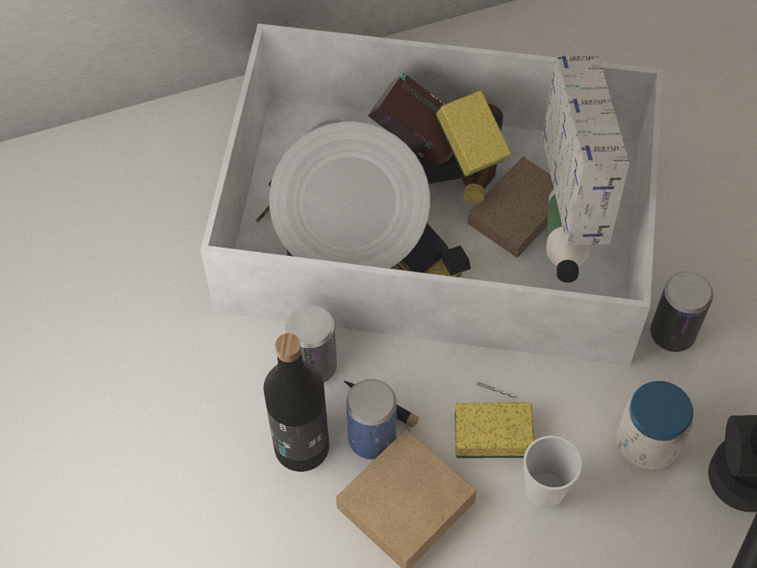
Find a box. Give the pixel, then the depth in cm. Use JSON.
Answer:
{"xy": [406, 499], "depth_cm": 175.5}

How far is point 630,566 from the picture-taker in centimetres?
175.4

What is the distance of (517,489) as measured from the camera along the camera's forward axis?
5.929ft

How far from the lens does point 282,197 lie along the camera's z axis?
1.899 metres

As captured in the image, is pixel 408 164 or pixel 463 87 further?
pixel 463 87

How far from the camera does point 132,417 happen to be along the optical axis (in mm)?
1863

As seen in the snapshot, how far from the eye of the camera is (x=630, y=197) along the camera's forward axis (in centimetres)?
204.0

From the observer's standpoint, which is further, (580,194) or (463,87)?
(463,87)

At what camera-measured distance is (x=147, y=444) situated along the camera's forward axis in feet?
6.048

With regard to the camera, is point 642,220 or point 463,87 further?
point 463,87

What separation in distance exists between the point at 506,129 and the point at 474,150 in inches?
8.30

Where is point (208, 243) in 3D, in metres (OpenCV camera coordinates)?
(-0.228, -0.054, 1.806)

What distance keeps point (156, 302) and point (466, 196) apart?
47.8cm

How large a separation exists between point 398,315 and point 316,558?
352 millimetres

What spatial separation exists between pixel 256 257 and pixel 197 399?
23.1 centimetres

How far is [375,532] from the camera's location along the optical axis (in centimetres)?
173.3

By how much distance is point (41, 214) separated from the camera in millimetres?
2033

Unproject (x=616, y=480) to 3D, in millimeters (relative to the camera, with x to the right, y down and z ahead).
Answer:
(322, 265, 1813)

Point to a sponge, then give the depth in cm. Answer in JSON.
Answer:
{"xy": [493, 429], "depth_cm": 181.3}
